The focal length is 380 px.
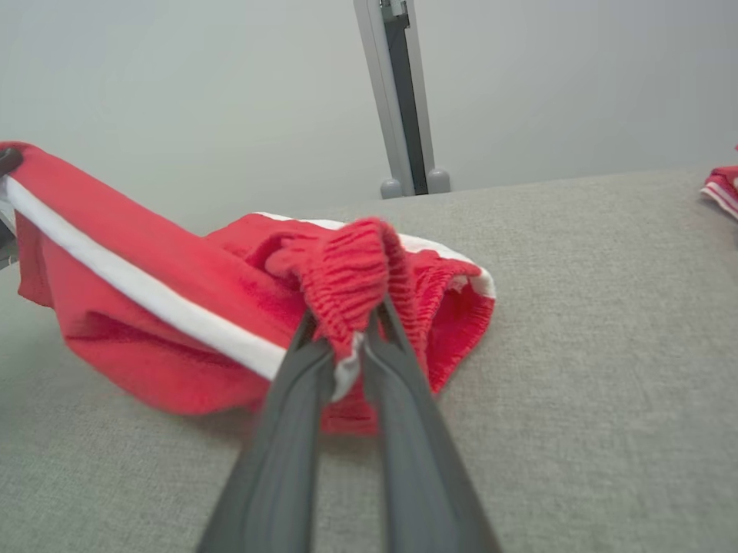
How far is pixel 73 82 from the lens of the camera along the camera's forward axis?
0.712 metres

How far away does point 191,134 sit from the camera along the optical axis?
0.739 meters

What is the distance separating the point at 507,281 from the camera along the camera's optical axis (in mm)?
229

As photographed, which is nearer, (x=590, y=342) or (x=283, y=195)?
(x=590, y=342)

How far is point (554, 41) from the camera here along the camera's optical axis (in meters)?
0.566

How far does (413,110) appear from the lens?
0.672 metres

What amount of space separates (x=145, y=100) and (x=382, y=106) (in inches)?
17.87

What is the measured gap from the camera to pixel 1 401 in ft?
0.775

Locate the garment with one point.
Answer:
(154, 307)

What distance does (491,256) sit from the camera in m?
0.254

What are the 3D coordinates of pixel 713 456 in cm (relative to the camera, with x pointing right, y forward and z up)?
(12.6, 13.1, -6.6)

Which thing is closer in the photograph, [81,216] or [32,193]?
[81,216]

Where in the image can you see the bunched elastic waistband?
[355,268]

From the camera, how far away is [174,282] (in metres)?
0.139

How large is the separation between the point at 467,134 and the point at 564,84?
0.156 m

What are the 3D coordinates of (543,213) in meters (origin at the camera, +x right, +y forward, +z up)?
(0.132, 0.292, 0.047)

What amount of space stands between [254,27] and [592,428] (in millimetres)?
707

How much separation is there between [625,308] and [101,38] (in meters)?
0.880

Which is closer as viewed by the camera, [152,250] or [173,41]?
[152,250]
